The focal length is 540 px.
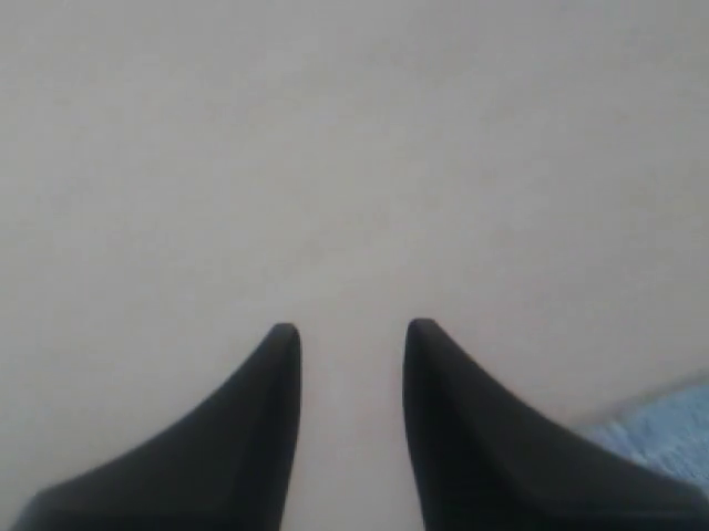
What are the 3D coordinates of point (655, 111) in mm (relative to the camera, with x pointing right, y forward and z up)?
(123, 223, 53)

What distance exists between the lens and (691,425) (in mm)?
210

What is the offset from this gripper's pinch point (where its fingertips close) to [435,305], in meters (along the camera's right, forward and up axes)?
(0.039, 0.148, 0.000)

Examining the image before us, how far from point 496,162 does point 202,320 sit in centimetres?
20.5

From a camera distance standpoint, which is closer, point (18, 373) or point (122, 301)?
point (122, 301)

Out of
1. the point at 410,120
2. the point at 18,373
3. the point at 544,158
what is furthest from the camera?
the point at 18,373

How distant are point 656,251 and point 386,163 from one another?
0.130m

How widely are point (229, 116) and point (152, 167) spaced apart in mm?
73

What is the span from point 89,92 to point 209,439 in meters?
0.405

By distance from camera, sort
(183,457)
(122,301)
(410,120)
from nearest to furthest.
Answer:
(183,457), (410,120), (122,301)

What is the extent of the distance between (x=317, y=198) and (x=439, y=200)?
7.3cm

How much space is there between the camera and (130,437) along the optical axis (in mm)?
373

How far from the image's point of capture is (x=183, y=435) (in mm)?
72

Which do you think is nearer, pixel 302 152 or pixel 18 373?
pixel 302 152

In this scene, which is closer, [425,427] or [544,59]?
[425,427]

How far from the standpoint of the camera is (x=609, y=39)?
0.232 metres

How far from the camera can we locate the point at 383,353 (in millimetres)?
281

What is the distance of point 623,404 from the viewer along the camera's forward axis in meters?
0.222

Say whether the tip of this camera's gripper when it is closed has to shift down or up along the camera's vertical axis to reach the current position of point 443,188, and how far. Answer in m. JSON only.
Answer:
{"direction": "up", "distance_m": 0.058}

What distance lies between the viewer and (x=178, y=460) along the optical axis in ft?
0.212

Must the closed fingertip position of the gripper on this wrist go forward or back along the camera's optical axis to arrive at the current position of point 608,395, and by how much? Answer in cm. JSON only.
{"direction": "forward", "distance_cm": 10.6}

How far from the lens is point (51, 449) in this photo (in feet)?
1.359

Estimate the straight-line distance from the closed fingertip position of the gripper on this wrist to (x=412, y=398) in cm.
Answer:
1.4

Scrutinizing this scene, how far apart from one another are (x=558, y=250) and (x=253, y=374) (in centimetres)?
18.4

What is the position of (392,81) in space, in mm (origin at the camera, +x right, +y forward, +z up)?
(21, 284, 83)

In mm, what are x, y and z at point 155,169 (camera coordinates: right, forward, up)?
(-133, 371, 48)

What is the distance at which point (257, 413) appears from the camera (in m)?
0.078
